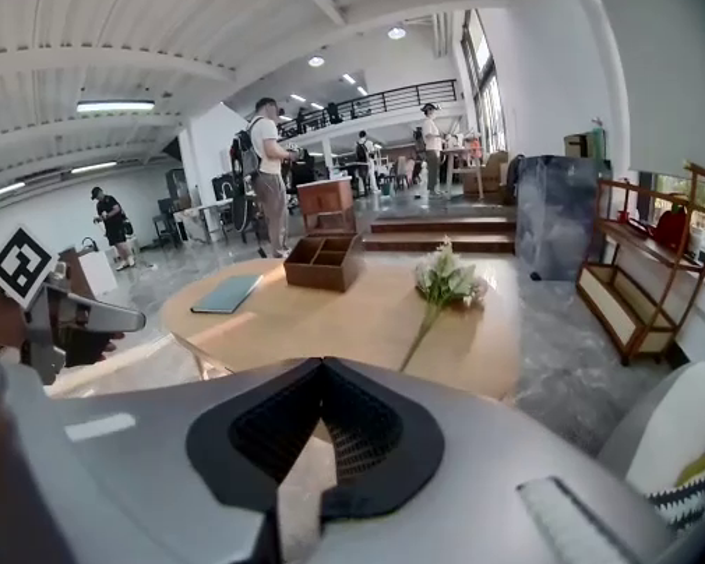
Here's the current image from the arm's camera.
[request] Depth of the spot at pixel 478,254 from the viewer? Tell me briefly.
[reply] About 1.70 m from the camera.
[request] Depth of the spot at pixel 458,327 from the viewer? Tell me briefly.
[reply] About 0.37 m from the camera.
[request] Depth of the spot at pixel 335,217 from the viewer? Tell me briefly.
[reply] About 2.48 m from the camera.
[request] Depth of the spot at pixel 394,236 from the viewer? Tell me briefly.
[reply] About 2.14 m from the camera.
